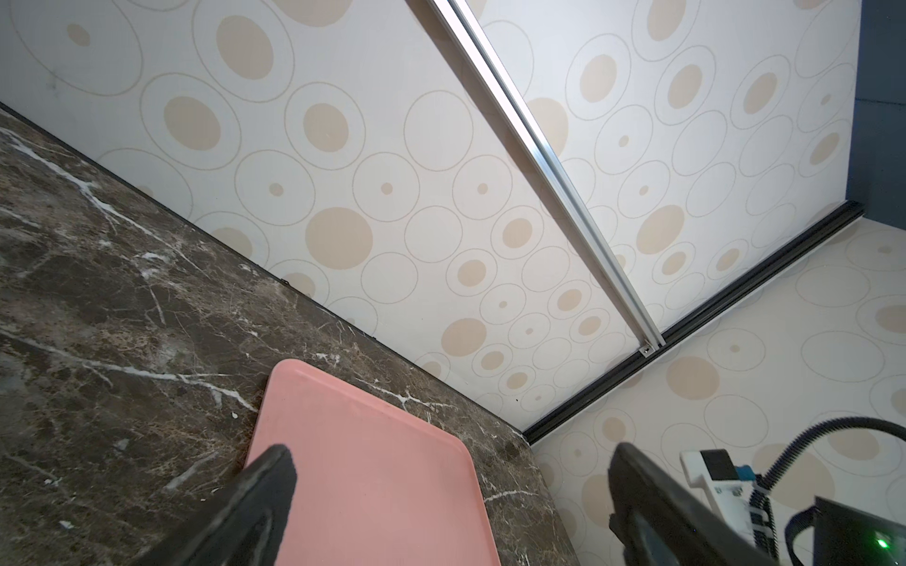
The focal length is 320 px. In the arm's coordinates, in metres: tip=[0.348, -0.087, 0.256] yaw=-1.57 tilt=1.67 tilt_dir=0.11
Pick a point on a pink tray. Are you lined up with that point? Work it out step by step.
Pink tray: pixel (367, 466)
Going straight down, the gripper lands: below the picture
Offset right in the picture ≈ 0.117 m
Offset up in the picture ≈ 0.233 m
Picture right, in the arm's axes = (cos(yaw), sin(yaw)) = (cos(-1.57), sin(-1.57)) = (0.001, -1.000)
Picture up, in the arm's axes = (-sin(yaw), cos(yaw)) = (1.000, 0.001)
Move = offset right × picture right + offset up × picture up = 0.117 × (0.001, -1.000) + 0.233 × (1.000, 0.001) = (0.233, -0.117) m
Target = tip + move = (0.348, -0.087) + (0.233, -0.117) = (0.581, -0.204) m
Length of the move = √(0.233² + (-0.117)²) = 0.261 m
Lined up (within 0.02 m)? 0.261 ≥ 0.02, so no
